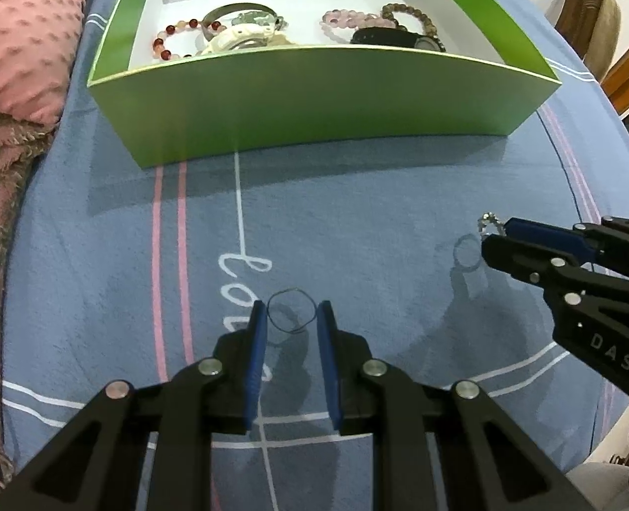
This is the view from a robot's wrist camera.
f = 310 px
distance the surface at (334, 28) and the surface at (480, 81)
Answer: About 13.8 cm
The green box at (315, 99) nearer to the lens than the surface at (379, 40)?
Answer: Yes
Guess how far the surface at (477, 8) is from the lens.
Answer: About 17.5 cm
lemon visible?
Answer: No
